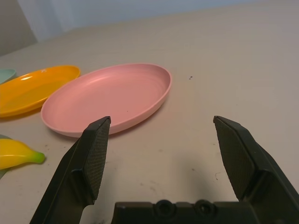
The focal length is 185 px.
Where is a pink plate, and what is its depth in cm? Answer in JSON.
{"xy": [109, 98], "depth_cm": 29.4}
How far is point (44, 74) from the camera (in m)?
0.439
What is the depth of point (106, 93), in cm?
30.9
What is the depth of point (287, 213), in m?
0.065
